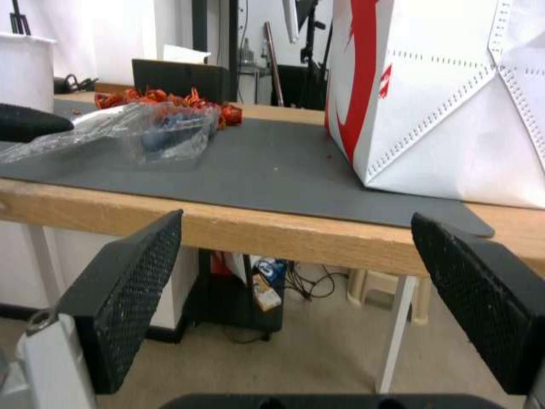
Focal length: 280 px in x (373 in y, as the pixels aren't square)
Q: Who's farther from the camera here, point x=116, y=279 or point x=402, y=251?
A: Point x=402, y=251
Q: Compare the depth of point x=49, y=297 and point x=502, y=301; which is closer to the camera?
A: Point x=502, y=301
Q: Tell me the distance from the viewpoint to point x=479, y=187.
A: Around 0.269m
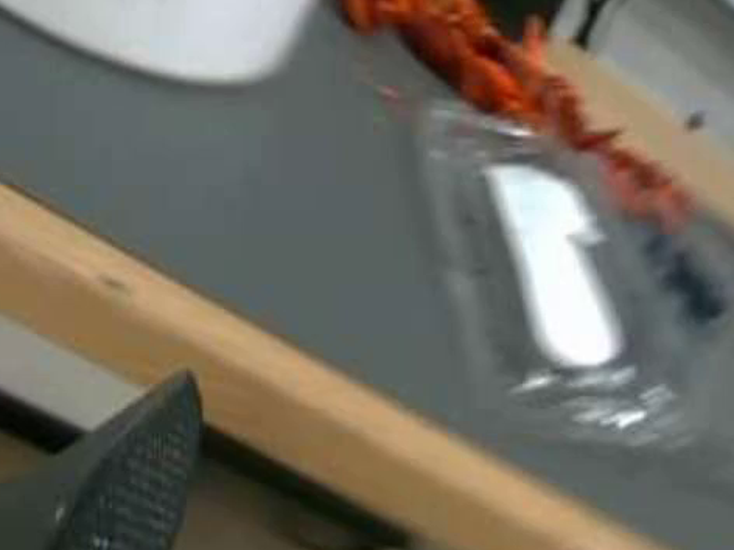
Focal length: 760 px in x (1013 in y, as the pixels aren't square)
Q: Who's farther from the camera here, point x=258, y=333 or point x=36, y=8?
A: Point x=36, y=8
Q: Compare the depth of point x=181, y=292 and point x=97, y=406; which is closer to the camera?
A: Point x=181, y=292
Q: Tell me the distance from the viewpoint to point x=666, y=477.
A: Around 0.312m
